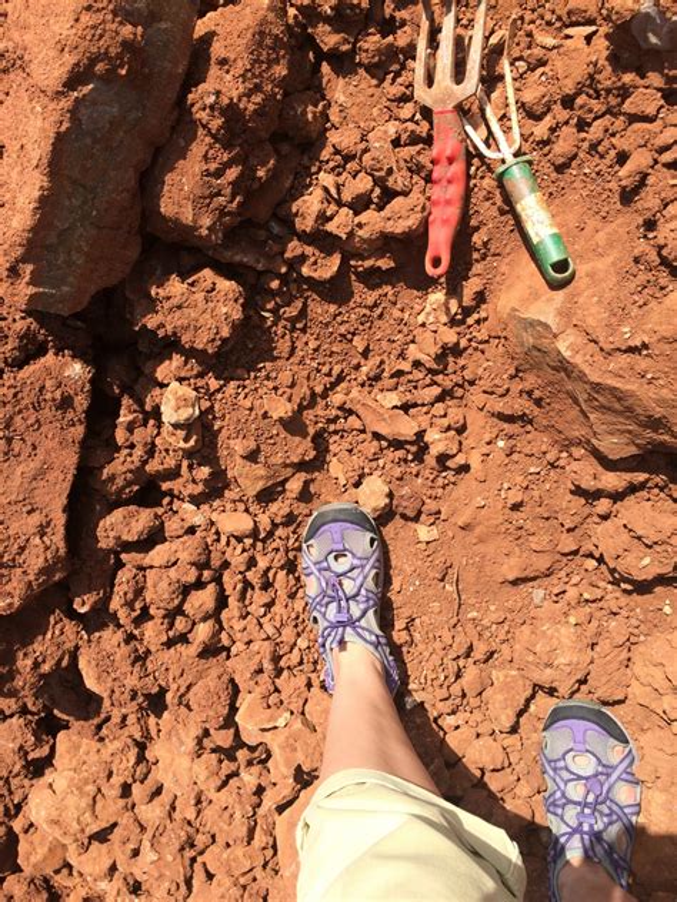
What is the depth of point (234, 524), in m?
0.726
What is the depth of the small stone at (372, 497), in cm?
76.2
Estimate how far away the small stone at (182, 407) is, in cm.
67.0
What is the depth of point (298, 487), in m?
0.753
